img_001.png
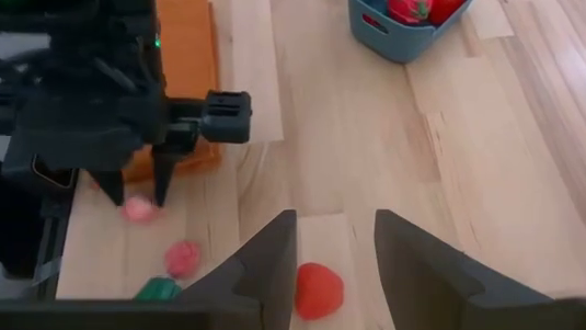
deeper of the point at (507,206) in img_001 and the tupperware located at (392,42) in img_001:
the tupperware located at (392,42) in img_001
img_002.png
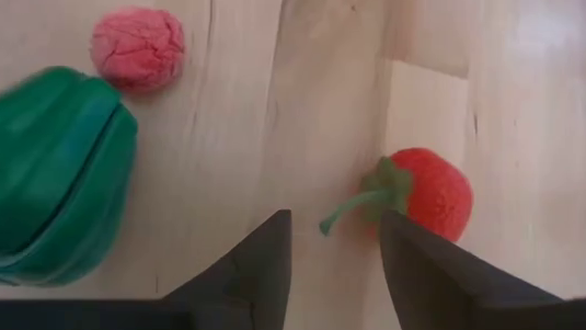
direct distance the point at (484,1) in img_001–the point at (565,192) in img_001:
25 centimetres
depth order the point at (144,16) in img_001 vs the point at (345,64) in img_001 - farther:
the point at (345,64) in img_001
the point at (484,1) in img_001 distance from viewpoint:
41 centimetres
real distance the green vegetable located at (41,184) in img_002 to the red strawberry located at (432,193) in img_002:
11 centimetres
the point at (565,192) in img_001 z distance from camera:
31 centimetres
